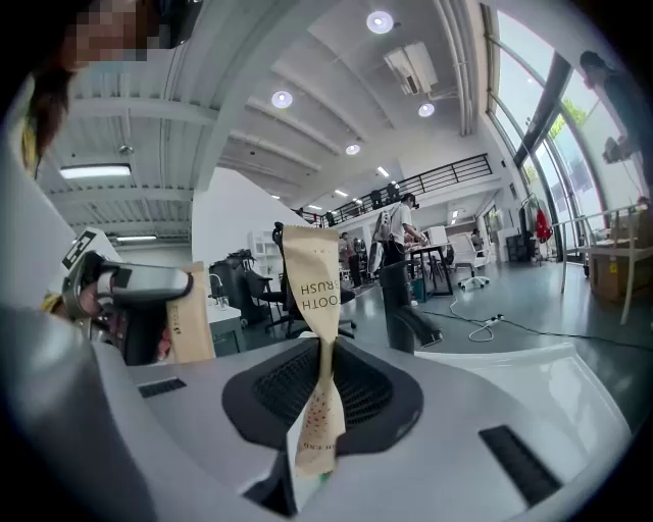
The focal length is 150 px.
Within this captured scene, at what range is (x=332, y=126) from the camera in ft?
14.921

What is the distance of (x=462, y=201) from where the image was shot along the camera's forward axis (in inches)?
156.24

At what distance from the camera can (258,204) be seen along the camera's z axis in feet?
11.903

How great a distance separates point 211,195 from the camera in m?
2.529

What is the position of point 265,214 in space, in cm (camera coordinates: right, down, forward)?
(-163.9, -121.8, 377.4)

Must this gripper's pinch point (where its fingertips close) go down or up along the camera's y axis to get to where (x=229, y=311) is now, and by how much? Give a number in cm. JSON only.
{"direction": "down", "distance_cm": 30.4}

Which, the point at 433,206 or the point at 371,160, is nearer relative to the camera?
the point at 433,206

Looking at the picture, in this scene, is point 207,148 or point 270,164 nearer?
point 207,148

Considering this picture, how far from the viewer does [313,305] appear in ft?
0.348

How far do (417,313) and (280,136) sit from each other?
22.009 feet

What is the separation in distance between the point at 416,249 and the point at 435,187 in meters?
3.991

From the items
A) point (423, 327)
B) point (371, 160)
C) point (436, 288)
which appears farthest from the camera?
point (371, 160)

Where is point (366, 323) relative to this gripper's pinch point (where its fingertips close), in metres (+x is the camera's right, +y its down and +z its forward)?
(0.455, 0.680, 1.587)

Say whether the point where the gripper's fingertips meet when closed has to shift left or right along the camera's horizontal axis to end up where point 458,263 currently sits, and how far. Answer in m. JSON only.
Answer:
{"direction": "right", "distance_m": 2.083}

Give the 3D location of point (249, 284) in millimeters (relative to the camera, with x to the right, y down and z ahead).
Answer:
(-1112, 339, 2017)

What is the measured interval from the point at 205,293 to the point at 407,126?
677.9cm

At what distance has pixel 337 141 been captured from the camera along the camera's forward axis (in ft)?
16.971

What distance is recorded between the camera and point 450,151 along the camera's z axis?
3579 mm

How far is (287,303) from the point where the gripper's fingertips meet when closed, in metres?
1.249

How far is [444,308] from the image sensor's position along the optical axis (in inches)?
59.52

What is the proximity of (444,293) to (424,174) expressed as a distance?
181.76 inches

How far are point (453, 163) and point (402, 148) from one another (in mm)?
1869

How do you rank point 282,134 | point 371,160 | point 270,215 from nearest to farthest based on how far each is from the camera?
1. point 270,215
2. point 282,134
3. point 371,160

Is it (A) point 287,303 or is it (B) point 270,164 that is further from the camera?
(B) point 270,164

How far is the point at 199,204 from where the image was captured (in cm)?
220.4

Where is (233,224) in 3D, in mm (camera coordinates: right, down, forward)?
(-2052, -782, 2962)

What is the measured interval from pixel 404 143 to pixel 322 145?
10.245ft
